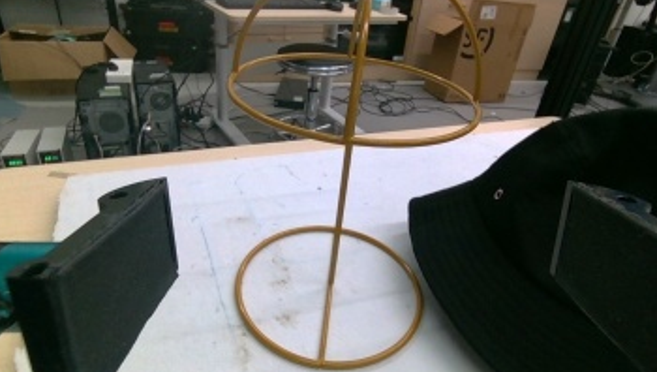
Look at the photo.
[INFO] estimated depth of the hat seen at column 535, row 232: 31.0 cm
[INFO] camera-to-stand seen at column 348, row 166 distance: 29.1 cm
[INFO] camera-to-point column 280, row 93 distance: 250.7 cm
